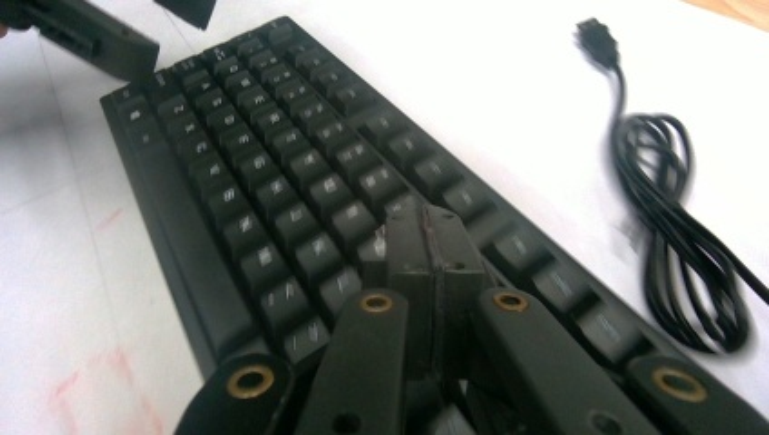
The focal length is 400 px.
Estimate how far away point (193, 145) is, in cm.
19.1
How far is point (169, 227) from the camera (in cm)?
16.6
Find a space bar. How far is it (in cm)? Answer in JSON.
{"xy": [225, 319], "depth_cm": 13.7}
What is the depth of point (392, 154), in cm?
17.5
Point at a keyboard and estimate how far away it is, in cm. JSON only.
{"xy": [276, 158], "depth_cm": 18.5}
